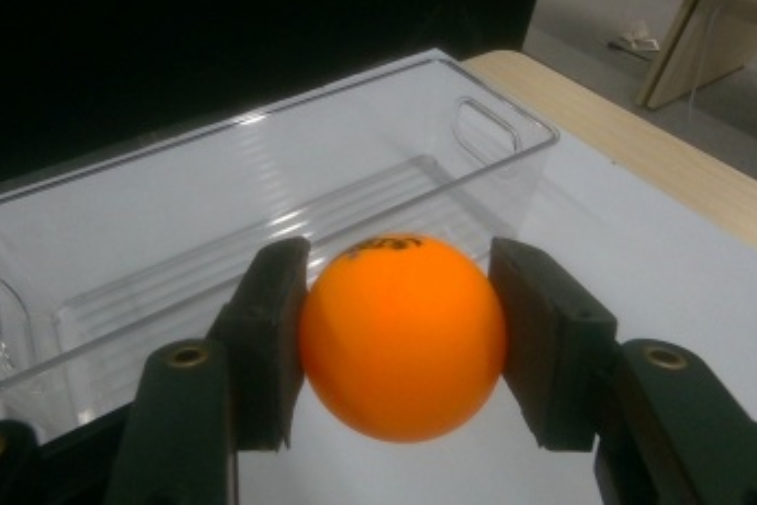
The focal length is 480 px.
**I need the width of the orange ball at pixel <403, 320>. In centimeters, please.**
Probably around 3.5 centimeters.

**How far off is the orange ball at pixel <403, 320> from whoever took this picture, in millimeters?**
Approximately 74 millimeters.

